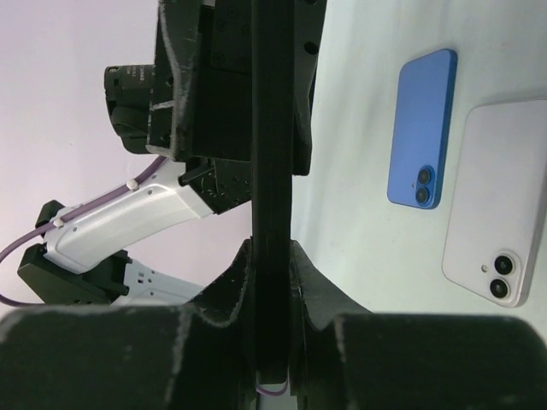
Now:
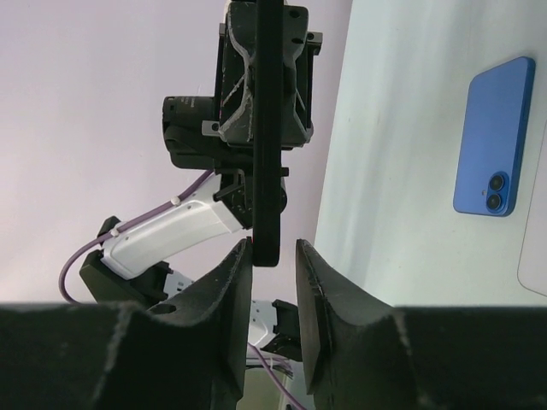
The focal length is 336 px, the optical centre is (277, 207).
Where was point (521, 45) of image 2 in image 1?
[445, 36]
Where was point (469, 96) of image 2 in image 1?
[400, 84]
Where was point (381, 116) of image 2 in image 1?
[321, 97]
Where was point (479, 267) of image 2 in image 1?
[410, 257]
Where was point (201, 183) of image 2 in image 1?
moved
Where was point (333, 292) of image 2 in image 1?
on the gripper
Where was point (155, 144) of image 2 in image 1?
[87, 130]
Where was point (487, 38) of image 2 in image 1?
[415, 23]
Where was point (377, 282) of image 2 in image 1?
[323, 265]
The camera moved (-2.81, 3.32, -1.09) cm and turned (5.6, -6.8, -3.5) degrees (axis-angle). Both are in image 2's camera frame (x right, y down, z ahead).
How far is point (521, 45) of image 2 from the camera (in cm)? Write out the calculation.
Match in image 1: (445, 36)
Lens distortion: small
With the camera's turn undone = (445, 36) rotated by (-5.6, 6.8, 3.5) degrees = (499, 77)
Parallax in y = 77 - 45 = 32 px
Pixels from centre = 77 - 207 = -130 px
Depth = (focal length * move down - pixels from centre * move ahead) / parallax = (336 * 3.32 - (-130) * (-1.09)) / 32 = (1115.52 - 141.7) / 32 = 973.82 / 32 = 30.4 cm
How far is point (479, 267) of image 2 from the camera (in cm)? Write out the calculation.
Match in image 1: (410, 257)
Lens distortion: small
With the camera's turn undone = (410, 257) rotated by (-5.6, 6.8, 3.5) degrees = (457, 305)
Parallax in y = 305 - 267 = 38 px
Pixels from centre = 305 - 207 = 98 px
Depth = (focal length * move down - pixels from centre * move ahead) / parallax = (336 * 3.32 - 98 * (-1.09)) / 38 = (1115.52 - (-106.82)) / 38 = 1222.34 / 38 = 32.2 cm
